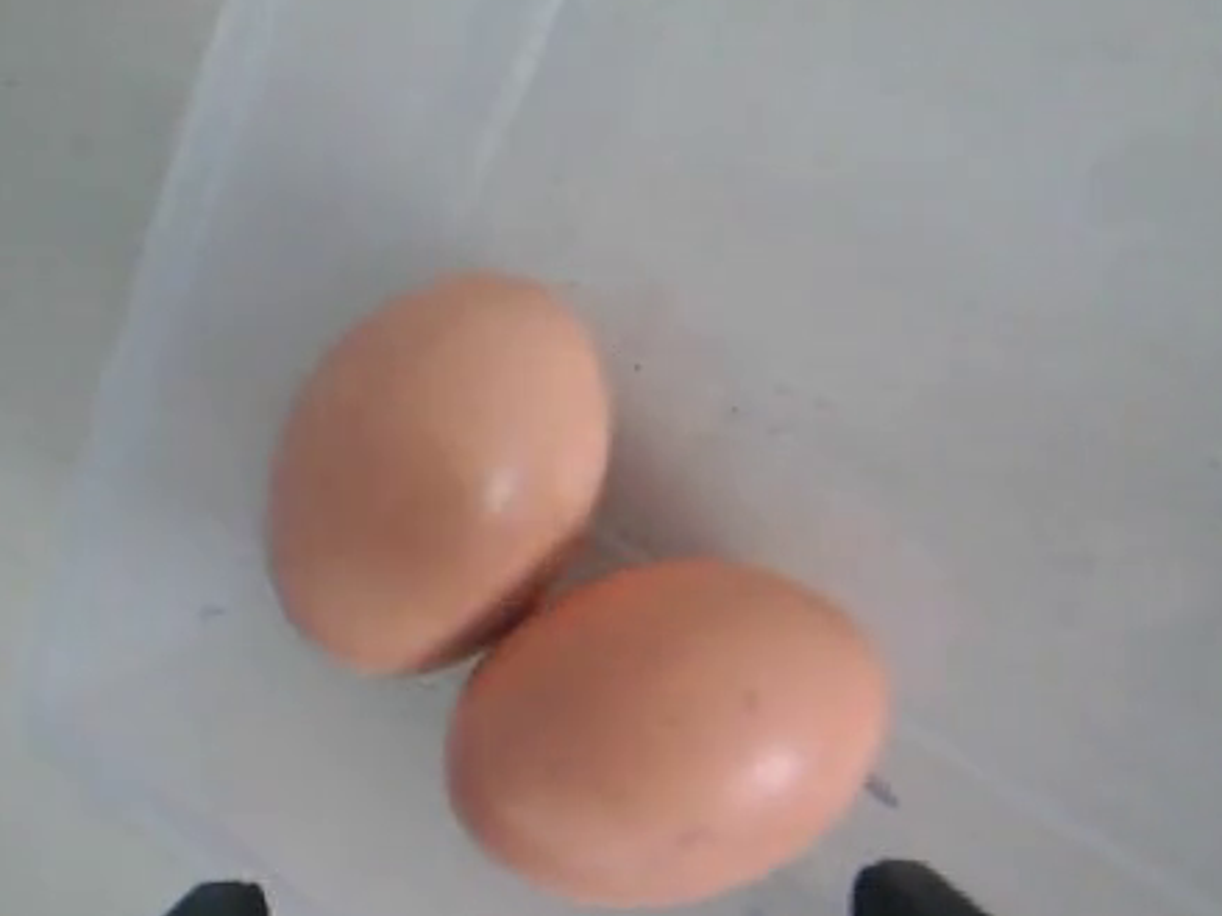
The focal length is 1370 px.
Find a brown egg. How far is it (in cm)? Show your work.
Location: (672, 730)
Endpoints: (460, 813), (874, 654)
Size in the image = √((874 − 460)² + (813 − 654)²) = 443 px
Real size ≈ 5.6 cm
Depth = focal length × real size / size in the image = 1370 × 5.6 / 443 = 17.3 cm
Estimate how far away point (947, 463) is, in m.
0.186
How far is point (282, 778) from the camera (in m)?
0.251
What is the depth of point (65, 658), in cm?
26.7
